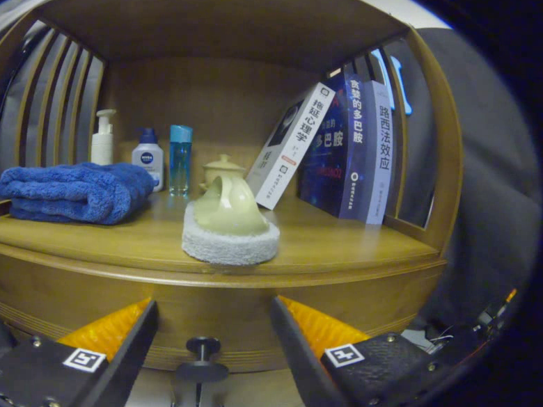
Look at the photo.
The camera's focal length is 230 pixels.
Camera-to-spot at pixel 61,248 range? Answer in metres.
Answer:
0.111 meters
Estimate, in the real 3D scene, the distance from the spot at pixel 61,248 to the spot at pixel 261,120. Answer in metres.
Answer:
0.449 meters
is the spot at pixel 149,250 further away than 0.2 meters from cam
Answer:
No
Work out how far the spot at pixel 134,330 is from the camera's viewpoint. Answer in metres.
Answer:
0.080 meters
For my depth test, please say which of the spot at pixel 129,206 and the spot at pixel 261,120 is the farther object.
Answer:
The spot at pixel 261,120
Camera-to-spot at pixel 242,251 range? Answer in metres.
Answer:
0.141 meters
